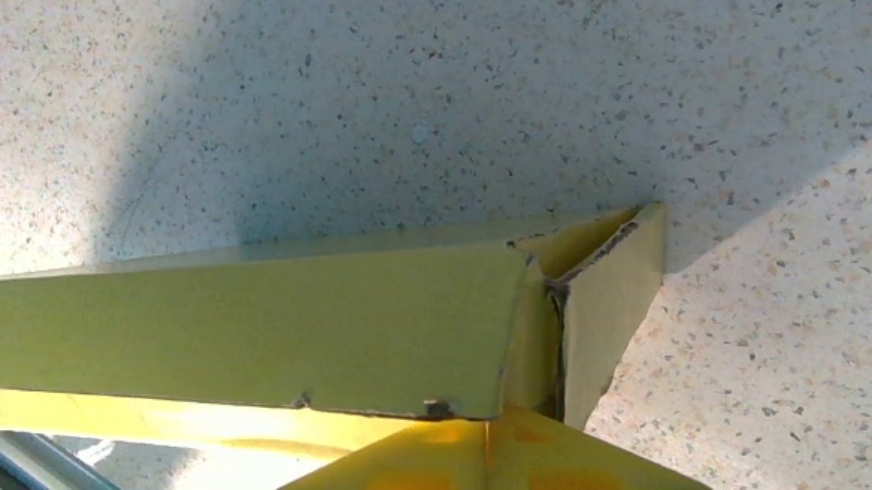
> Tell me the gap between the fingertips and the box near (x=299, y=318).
approximately 40 mm
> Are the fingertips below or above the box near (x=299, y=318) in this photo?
below
